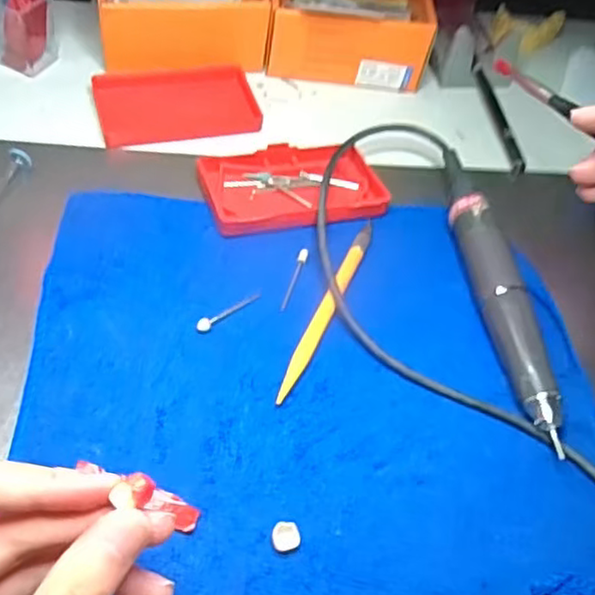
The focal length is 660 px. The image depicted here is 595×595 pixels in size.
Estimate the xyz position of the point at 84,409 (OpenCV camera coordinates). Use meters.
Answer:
(-0.100, 0.053, 0.302)

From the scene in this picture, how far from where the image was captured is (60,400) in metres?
0.30

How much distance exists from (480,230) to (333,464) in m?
0.17

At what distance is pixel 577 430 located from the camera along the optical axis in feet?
1.12

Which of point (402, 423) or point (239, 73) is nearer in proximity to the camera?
point (402, 423)

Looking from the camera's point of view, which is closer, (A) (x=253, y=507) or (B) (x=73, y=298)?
(A) (x=253, y=507)

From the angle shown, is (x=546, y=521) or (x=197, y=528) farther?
(x=546, y=521)

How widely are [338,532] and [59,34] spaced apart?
16.56 inches

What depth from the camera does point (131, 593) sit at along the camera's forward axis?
0.22m

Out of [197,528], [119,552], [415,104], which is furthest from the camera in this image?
[415,104]

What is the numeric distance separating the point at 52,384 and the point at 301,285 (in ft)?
0.47

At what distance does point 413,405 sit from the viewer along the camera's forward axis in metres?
0.33

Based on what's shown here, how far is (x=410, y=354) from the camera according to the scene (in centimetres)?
35.5

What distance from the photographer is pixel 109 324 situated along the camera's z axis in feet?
1.09

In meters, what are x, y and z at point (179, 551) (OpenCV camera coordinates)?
(-0.049, 0.107, 0.270)

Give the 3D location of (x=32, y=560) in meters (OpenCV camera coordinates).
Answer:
(-0.089, 0.088, 0.213)

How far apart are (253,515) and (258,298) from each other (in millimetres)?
122

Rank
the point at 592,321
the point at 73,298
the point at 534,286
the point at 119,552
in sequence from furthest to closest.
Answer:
the point at 592,321
the point at 534,286
the point at 73,298
the point at 119,552

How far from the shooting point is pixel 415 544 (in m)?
0.29

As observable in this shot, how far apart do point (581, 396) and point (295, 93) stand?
0.29 m

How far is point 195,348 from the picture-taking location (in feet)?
1.09

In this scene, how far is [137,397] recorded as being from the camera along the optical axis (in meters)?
0.31

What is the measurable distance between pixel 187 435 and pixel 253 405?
35mm
